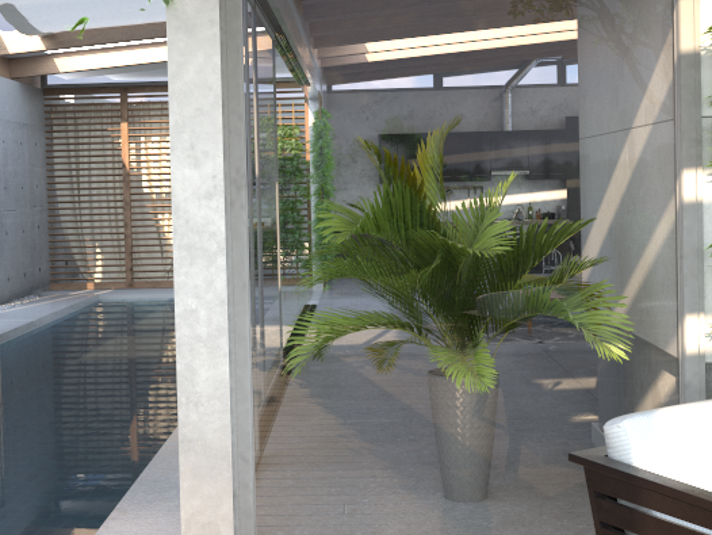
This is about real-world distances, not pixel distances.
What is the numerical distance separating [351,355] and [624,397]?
1068mm

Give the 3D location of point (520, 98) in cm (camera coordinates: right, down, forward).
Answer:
(63, -65, 463)

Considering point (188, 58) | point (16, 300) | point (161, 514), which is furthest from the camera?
point (16, 300)

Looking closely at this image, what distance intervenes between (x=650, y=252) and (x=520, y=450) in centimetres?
91

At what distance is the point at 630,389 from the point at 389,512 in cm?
105

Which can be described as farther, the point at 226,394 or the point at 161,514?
the point at 161,514

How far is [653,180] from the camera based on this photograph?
4652mm

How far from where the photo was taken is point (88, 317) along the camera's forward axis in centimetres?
1471

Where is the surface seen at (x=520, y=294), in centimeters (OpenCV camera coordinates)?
(63, 10, 468)

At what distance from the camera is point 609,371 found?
4703 millimetres

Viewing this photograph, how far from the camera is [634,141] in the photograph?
4.64m

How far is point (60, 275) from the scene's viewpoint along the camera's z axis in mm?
18908

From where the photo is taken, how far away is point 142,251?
59.7 ft

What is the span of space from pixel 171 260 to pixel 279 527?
14311 millimetres

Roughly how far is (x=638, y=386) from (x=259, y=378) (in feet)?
4.82

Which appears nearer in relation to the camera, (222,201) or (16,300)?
(222,201)

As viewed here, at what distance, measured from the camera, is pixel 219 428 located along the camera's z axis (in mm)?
4667

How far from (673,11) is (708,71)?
0.86 ft

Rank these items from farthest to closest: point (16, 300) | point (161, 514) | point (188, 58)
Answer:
point (16, 300), point (161, 514), point (188, 58)

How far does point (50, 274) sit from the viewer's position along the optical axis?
18.3 m

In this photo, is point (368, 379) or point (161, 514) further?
point (161, 514)

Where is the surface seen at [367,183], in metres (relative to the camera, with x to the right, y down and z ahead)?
(0.04, -0.33, 4.66)

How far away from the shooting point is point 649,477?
339 centimetres
